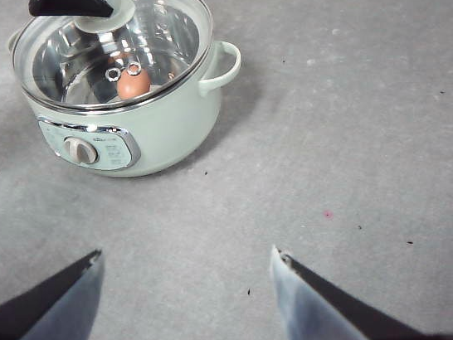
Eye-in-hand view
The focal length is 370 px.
In the eye-in-hand camera, the up/down gap between the gripper's aim and the pot at <122, 86> is two centimetres up.
Along the camera's viewing axis, the lid at <75, 61> is fifty centimetres out.
Pointing the fingers straight at the lid at <75, 61> calls for a shift of sixteen centimetres left and five centimetres up.
Laterally, the pot at <122, 86> lies away from the gripper tips by nine centimetres left.
